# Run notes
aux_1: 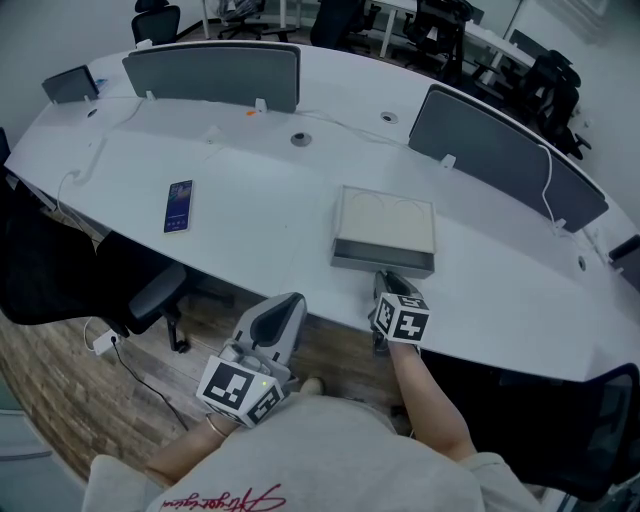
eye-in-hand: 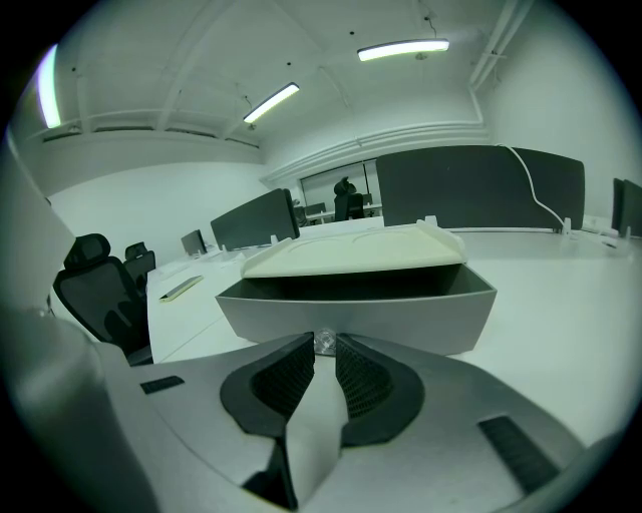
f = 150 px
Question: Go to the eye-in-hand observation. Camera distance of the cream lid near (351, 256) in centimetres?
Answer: around 13.9 cm

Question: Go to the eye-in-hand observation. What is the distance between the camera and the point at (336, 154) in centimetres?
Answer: around 282.7 cm

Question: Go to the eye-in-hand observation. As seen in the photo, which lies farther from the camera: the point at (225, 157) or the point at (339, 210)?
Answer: the point at (225, 157)

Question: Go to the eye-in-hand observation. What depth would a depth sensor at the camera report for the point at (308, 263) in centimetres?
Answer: around 14.3 cm

